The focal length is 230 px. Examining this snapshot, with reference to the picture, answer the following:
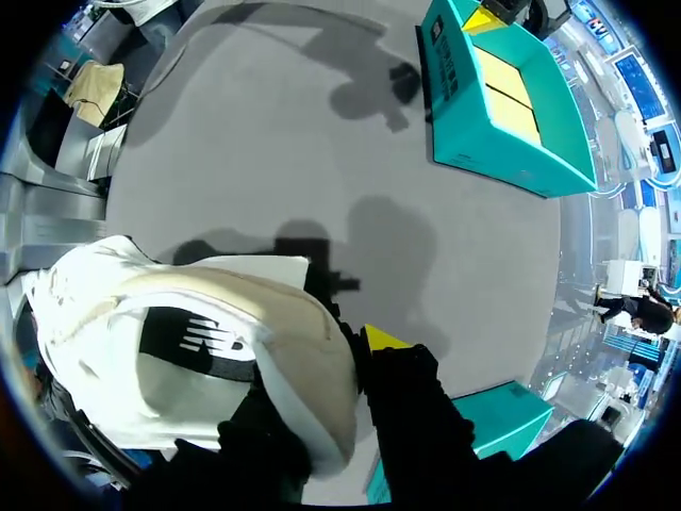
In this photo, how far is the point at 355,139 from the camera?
297mm

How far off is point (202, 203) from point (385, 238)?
26.9 cm

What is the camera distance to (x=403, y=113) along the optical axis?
11.87 inches

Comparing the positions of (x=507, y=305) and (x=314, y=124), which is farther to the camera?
(x=507, y=305)

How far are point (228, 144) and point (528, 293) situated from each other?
0.58m

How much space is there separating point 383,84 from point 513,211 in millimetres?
312

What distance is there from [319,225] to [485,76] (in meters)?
0.47

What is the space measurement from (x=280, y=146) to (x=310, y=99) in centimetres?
9.1

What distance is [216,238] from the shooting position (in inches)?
11.14

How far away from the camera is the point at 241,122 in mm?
283

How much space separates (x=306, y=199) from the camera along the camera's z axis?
0.961 feet

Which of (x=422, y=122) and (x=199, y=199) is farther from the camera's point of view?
(x=422, y=122)

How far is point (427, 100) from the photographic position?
30.4 cm

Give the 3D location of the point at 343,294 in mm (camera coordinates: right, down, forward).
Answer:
(-3, 65, 298)

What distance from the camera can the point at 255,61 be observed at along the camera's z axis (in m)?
0.28

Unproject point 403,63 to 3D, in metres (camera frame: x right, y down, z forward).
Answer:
(0.106, -0.330, 0.301)

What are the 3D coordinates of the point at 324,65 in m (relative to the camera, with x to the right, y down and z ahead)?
(-0.036, -0.303, 0.291)

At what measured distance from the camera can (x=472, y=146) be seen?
0.23m

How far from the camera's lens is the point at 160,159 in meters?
0.27

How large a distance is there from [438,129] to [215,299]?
33.9cm
